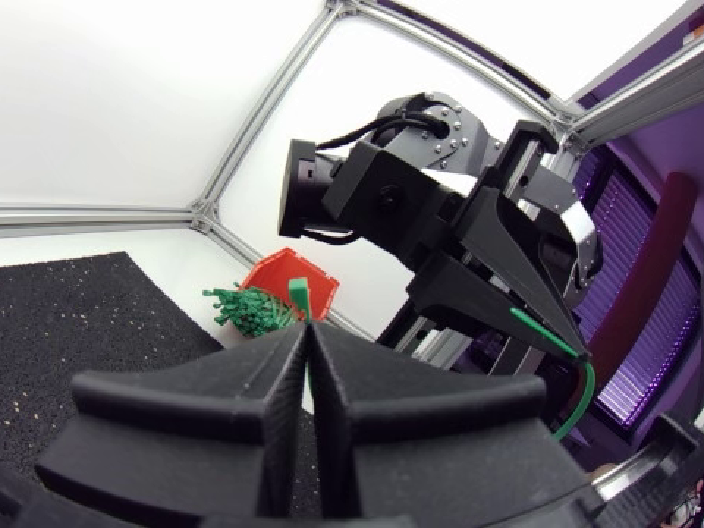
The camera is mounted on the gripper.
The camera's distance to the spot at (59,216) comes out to 0.376 m.
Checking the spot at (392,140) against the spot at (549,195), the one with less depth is the spot at (392,140).
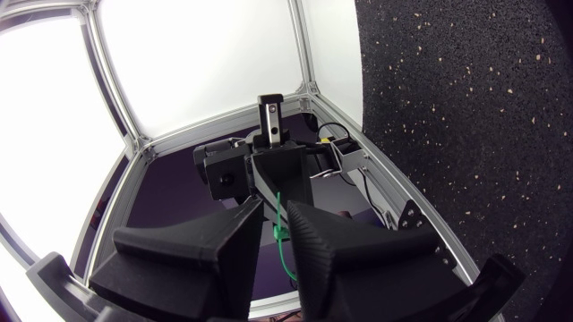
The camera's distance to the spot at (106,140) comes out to 0.542 m.
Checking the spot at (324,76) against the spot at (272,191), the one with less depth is the spot at (272,191).
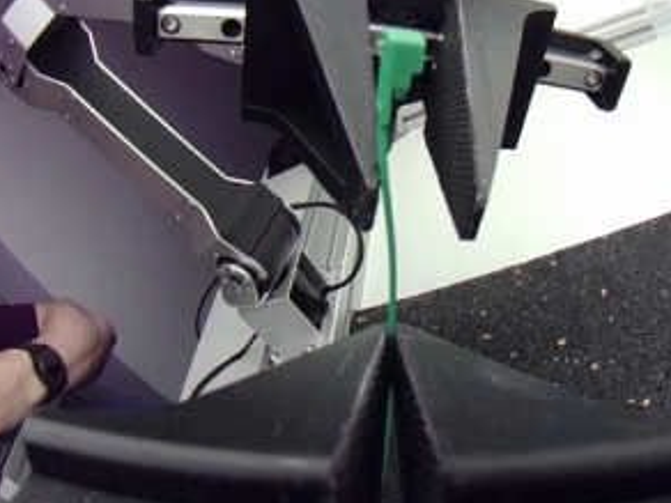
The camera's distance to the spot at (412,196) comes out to 0.630 m.
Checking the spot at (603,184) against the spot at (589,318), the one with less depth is the spot at (589,318).
